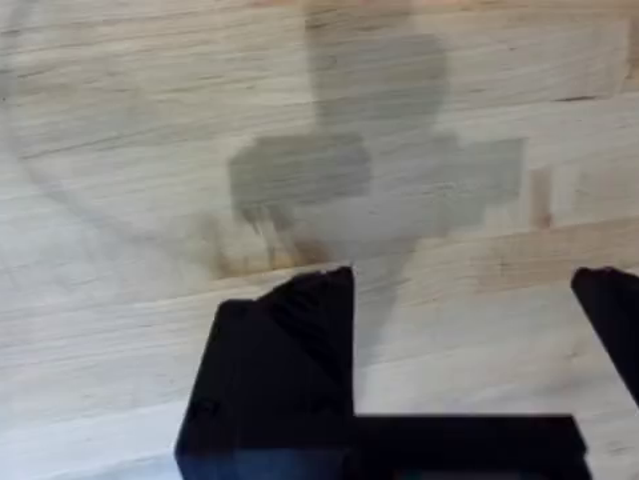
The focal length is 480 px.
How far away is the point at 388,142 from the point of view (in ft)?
0.993

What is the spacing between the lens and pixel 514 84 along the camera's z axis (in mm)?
298

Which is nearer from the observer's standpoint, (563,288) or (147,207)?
(147,207)

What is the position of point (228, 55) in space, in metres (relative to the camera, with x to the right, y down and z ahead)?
(-0.050, -0.102, 0.274)

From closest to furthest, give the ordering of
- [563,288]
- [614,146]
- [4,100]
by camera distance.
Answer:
[4,100] < [614,146] < [563,288]

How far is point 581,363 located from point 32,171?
421mm

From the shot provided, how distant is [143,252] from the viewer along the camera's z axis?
31.1 cm

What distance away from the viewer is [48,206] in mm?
293

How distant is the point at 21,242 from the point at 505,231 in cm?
30.9

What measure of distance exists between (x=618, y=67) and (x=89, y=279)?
14.27 inches

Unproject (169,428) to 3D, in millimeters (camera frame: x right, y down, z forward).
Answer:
(-109, 138, 363)

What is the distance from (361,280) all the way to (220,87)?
0.504 feet

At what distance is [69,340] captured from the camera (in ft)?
1.073

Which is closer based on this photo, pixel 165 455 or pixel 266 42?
pixel 266 42

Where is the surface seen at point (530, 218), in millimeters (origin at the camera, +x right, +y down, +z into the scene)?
(150, -16, 335)

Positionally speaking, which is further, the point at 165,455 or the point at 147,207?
the point at 165,455

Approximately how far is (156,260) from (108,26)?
0.135 meters

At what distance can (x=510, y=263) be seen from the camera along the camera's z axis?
0.347 metres

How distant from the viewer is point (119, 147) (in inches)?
11.24

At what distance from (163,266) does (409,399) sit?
0.215 meters

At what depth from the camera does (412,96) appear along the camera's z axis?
0.964 feet

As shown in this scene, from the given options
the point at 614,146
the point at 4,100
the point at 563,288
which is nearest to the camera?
the point at 4,100

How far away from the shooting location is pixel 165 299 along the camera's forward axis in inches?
12.77
